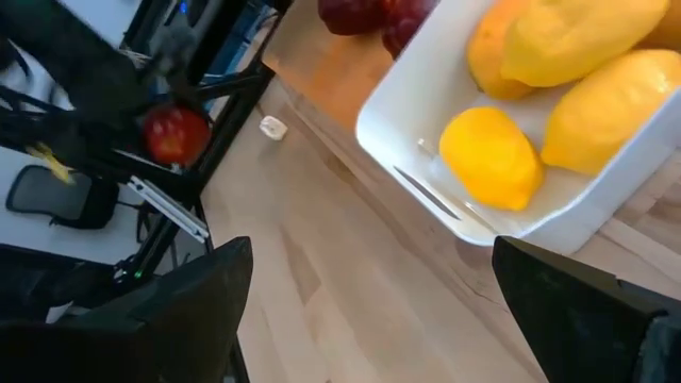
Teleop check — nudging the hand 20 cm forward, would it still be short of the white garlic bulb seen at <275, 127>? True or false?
True.
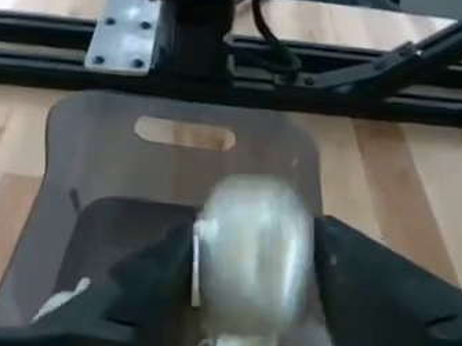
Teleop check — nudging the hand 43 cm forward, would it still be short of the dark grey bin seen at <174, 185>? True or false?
False.
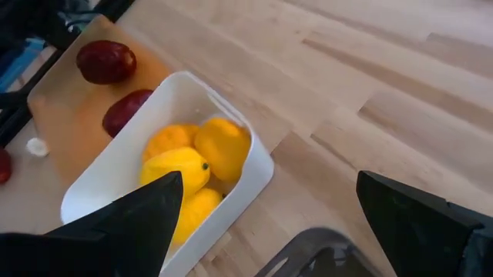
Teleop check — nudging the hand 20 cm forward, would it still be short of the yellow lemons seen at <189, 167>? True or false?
False.
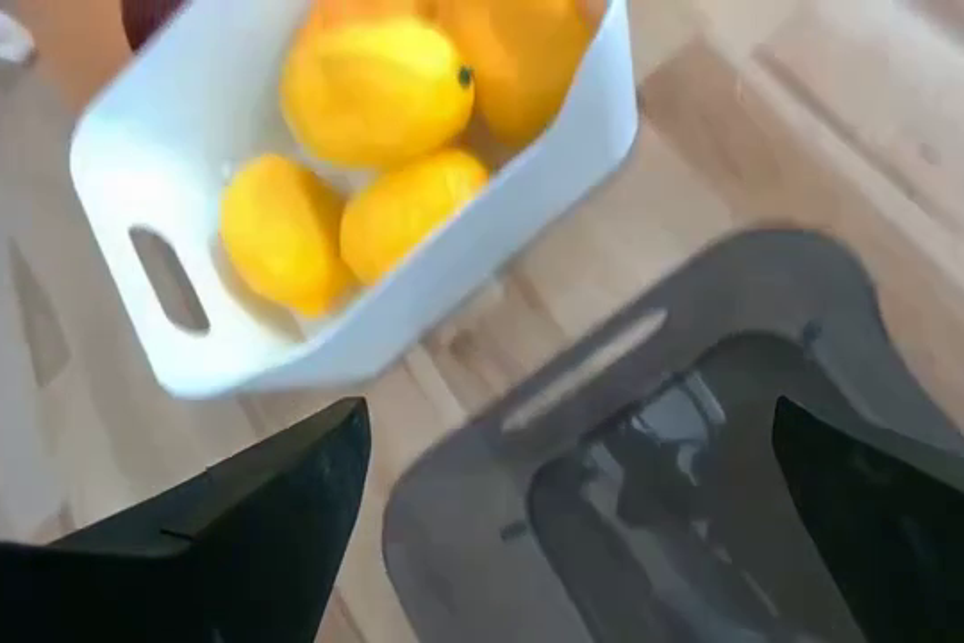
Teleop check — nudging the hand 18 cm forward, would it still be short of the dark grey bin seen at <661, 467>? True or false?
False.
